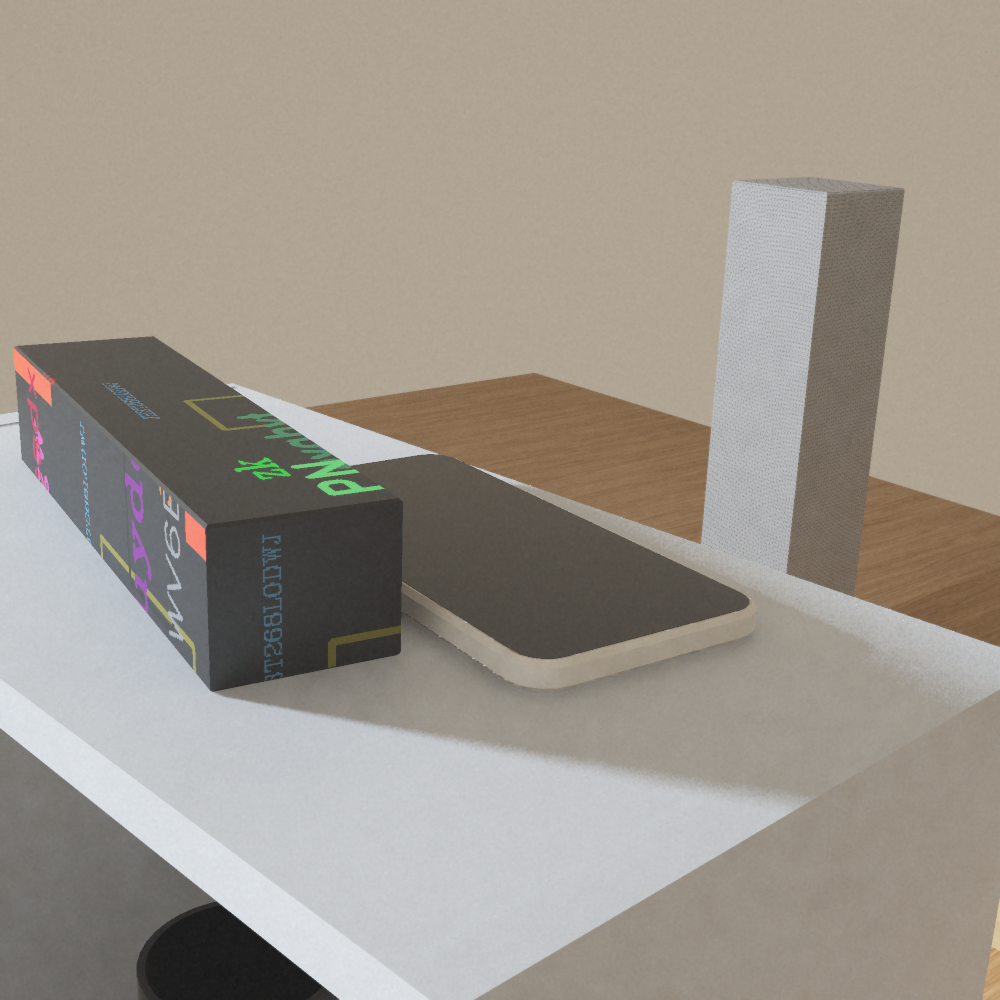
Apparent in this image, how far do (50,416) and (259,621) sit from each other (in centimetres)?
14.7

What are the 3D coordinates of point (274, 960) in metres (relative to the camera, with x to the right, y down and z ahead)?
(-0.091, 0.186, 0.564)

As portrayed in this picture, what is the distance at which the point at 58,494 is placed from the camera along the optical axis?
427 millimetres

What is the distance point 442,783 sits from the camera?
0.915 ft

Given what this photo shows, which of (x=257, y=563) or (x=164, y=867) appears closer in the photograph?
(x=257, y=563)

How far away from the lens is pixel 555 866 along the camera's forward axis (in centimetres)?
25.2

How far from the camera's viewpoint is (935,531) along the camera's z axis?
15.822 ft

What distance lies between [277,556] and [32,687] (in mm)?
63

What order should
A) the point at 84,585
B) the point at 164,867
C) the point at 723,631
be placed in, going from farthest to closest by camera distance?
the point at 164,867
the point at 84,585
the point at 723,631

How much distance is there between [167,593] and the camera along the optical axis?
333 mm

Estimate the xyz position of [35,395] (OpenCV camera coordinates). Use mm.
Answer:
(-146, -33, 438)

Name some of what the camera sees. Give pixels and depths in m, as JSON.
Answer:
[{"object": "phone", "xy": [543, 581], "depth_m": 0.363}]

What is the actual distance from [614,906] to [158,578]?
151mm

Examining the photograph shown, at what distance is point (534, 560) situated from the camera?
1.237ft

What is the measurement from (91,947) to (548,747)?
385 millimetres

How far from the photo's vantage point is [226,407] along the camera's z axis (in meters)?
0.39

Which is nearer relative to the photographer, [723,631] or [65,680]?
[65,680]

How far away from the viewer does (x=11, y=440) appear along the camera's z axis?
495 millimetres
